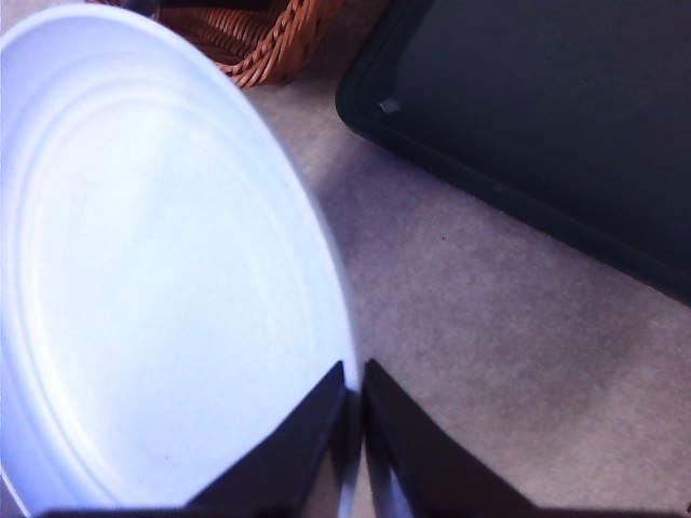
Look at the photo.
Question: For this image, determine the depth of pixel (266,145). (in centimeters)
Answer: 11.1 cm

Question: What's the distance from my viewpoint to the light-blue plate @ (162,270)? (in centimeters)
Answer: 17.1 cm

Question: the camera and pixel (249,167) more than 20 cm apart?
Answer: no

